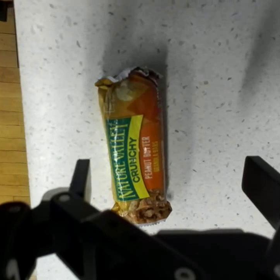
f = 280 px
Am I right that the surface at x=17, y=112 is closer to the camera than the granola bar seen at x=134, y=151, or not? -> No
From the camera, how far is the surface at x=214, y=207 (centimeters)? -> Roughly 26 cm.
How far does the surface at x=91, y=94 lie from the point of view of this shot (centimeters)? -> The depth is 20 cm.
